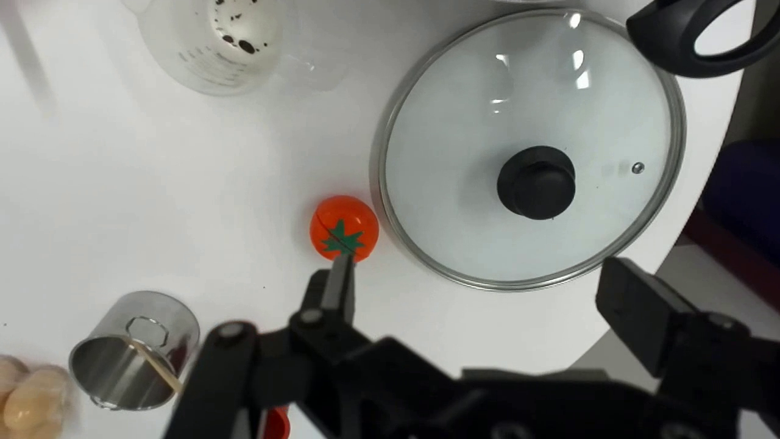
<question>Determine whether the round black knob is wider than 5 inches.</question>
<answer>Nope.</answer>
<question>Estimate the distance that separates the round black knob seen at [537, 172] and the red-orange tomato seen at [345, 224]. Reply in plain English.</question>
<answer>They're about 6.2 inches apart.</answer>
